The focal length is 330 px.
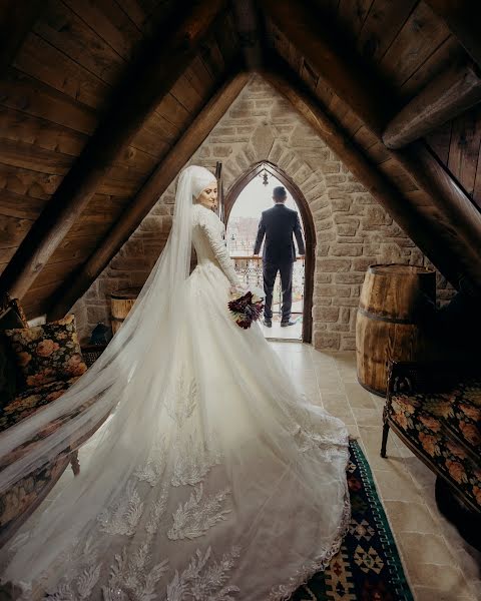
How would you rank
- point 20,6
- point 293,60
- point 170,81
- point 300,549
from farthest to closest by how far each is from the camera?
1. point 293,60
2. point 170,81
3. point 300,549
4. point 20,6

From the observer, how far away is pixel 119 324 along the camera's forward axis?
11.5 feet

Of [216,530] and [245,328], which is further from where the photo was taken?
[245,328]

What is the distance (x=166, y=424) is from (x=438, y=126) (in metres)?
2.22

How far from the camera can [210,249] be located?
244cm

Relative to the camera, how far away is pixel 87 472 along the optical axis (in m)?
1.77

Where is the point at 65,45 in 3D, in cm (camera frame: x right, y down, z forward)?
(-85, -124, 162)

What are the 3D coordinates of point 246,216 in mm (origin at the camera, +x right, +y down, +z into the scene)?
(163, -2473, 9875)

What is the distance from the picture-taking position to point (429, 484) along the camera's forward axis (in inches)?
79.1

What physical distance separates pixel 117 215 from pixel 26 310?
4.25 feet

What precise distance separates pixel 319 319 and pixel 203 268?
195 centimetres

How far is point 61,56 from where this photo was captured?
1.65 meters

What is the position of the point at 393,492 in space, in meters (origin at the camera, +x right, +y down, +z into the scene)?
(0.89, 1.12, 1.95)

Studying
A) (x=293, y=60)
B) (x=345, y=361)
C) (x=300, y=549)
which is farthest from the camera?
(x=345, y=361)

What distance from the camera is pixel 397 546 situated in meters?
1.62

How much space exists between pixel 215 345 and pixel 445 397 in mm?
1440

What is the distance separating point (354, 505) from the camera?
1826 mm

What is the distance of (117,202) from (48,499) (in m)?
2.43

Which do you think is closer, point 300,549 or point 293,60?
point 300,549

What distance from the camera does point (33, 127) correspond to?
1800 mm

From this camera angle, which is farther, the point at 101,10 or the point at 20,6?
the point at 101,10

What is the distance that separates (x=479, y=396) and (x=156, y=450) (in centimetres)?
178

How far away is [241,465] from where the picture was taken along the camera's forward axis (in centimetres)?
188
